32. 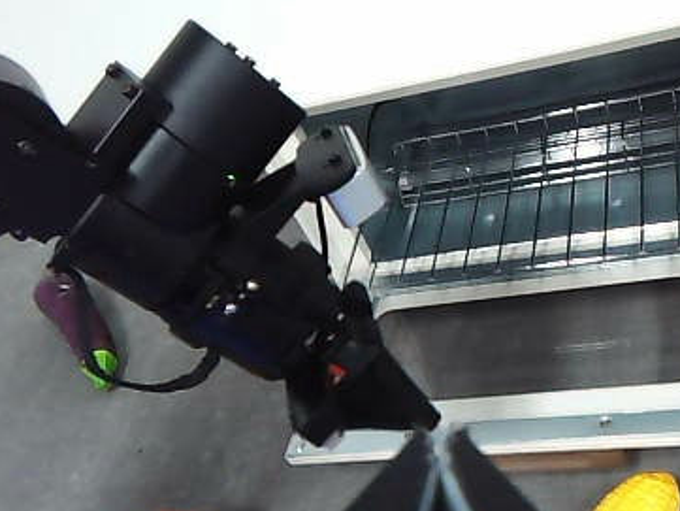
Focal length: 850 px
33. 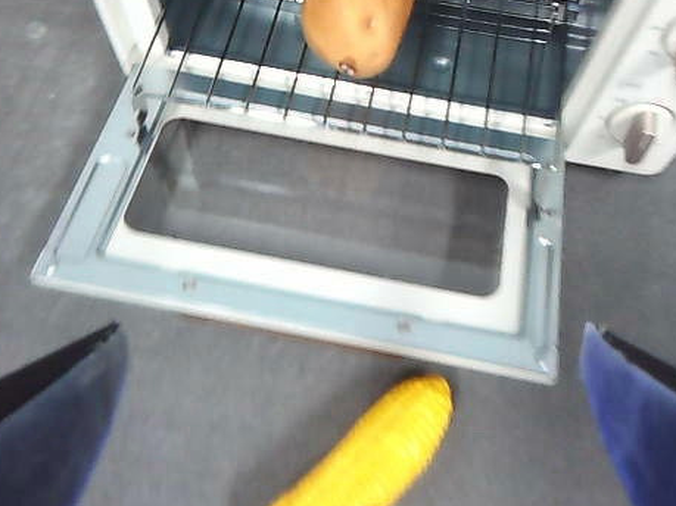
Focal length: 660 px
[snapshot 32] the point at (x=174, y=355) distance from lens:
738 mm.
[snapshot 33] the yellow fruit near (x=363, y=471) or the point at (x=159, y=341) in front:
The yellow fruit near (x=363, y=471).
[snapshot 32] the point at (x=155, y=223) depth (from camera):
357 mm.
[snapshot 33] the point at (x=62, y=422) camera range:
85 mm.
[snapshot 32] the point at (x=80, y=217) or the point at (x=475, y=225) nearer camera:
The point at (x=80, y=217).
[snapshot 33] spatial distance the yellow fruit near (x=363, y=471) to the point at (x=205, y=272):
138 mm.
